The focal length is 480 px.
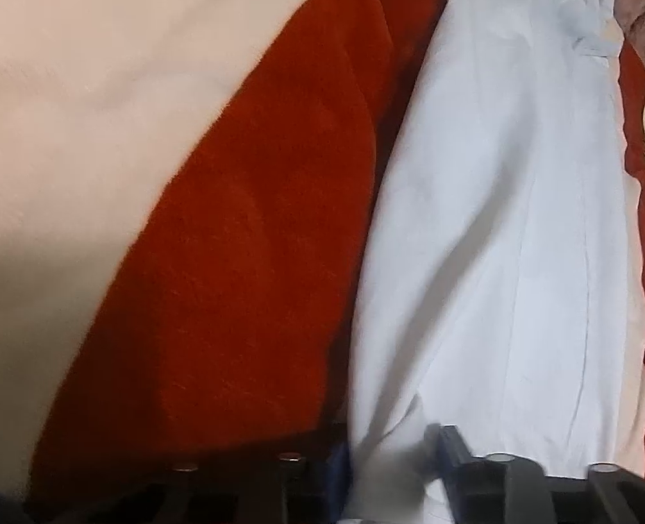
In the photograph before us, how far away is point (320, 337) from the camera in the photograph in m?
0.160

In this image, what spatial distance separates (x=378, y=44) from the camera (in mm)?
225

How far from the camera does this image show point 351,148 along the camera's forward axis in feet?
0.626

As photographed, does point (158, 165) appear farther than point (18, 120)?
Yes

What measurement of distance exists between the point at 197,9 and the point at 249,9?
0.024 m

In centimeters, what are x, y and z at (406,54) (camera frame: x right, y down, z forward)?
(4.1, -11.3, 23.9)

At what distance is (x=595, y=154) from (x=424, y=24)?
7.50 inches

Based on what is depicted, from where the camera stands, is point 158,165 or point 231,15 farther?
point 231,15

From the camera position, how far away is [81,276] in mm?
120

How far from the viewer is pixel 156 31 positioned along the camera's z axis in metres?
0.151

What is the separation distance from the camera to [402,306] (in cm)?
16.6

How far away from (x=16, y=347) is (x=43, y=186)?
0.142ft

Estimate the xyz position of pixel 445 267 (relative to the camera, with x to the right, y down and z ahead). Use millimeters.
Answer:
(47, 2, 181)

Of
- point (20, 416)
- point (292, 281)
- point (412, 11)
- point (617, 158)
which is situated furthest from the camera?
point (617, 158)

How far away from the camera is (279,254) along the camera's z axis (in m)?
0.158

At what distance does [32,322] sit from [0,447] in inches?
1.36

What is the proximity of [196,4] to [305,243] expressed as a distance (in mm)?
105

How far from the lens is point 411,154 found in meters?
0.198

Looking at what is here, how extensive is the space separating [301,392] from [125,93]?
0.113 meters

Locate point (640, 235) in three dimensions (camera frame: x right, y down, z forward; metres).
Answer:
(0.310, -0.036, 0.399)

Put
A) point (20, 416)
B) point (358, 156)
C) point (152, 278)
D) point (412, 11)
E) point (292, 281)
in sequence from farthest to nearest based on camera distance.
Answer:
point (412, 11) → point (358, 156) → point (292, 281) → point (152, 278) → point (20, 416)

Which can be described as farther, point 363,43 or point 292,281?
point 363,43

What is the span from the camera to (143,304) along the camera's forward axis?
5.07 inches
